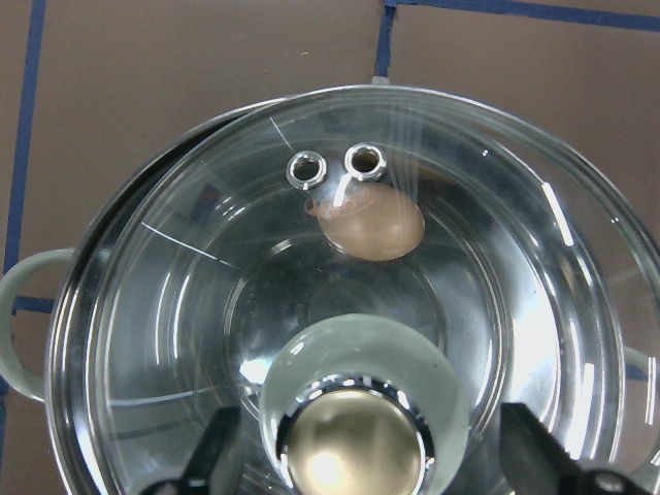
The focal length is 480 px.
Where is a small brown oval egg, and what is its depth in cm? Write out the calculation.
Position in the image: (374, 224)
Edges: (338, 247), (408, 197)
Size in pixels = sqrt((408 - 338)**2 + (247 - 197)**2) = 86 px
True size ~ 4.8 cm
Distance from the camera = focal length * true size / size in pixels = 480 * 4.8 / 86 = 26.8 cm
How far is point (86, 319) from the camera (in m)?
0.201
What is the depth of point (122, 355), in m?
0.214
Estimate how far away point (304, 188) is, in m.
0.240
